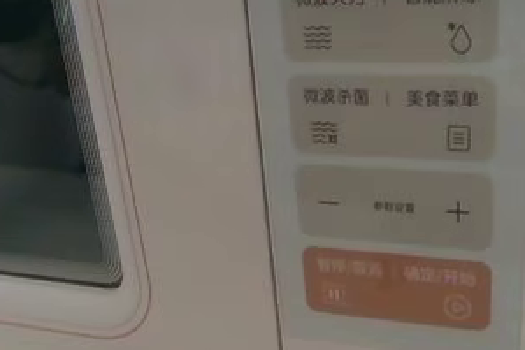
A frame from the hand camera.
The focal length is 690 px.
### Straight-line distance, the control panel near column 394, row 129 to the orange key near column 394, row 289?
around 1.9 inches

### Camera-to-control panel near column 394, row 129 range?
around 7.4 inches

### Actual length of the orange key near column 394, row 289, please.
around 2.3 inches

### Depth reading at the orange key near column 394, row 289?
around 8.1 inches

